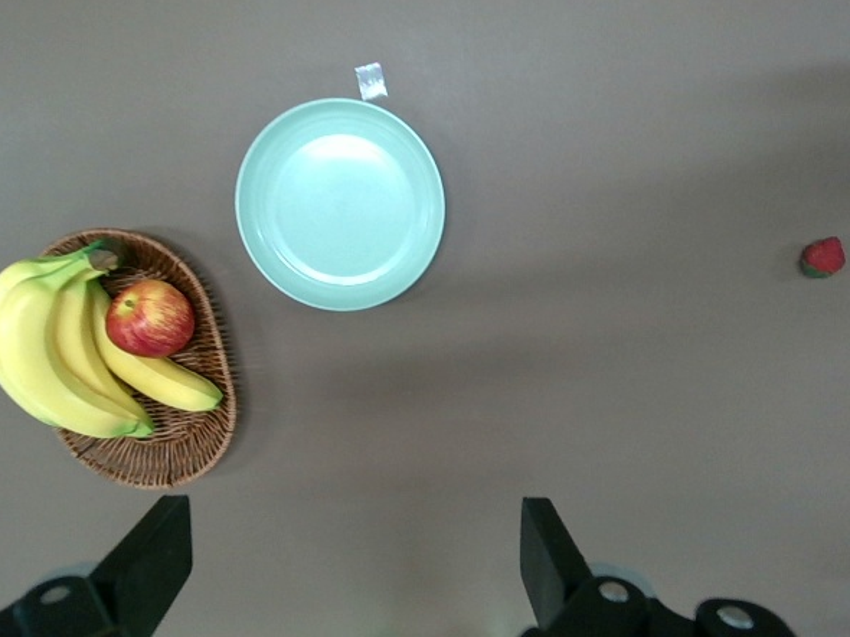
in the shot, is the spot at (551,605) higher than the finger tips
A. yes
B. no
B.
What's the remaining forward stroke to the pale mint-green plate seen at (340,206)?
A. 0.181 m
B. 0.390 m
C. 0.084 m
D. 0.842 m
B.
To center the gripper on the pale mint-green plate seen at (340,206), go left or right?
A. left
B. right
A.
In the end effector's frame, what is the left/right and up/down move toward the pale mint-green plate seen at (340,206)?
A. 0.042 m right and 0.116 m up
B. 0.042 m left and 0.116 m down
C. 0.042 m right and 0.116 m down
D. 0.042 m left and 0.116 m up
D.
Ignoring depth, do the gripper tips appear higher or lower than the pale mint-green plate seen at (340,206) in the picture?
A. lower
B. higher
A.
